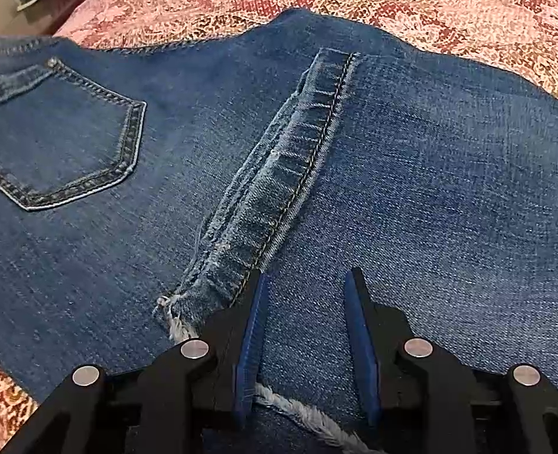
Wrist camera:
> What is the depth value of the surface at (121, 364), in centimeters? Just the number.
10.7
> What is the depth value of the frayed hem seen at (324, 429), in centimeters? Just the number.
9.1
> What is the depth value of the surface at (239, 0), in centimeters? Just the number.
28.6
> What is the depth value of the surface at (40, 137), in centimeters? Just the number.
17.2
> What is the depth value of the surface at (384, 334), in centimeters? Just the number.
8.4
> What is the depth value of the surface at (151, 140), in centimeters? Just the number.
16.6
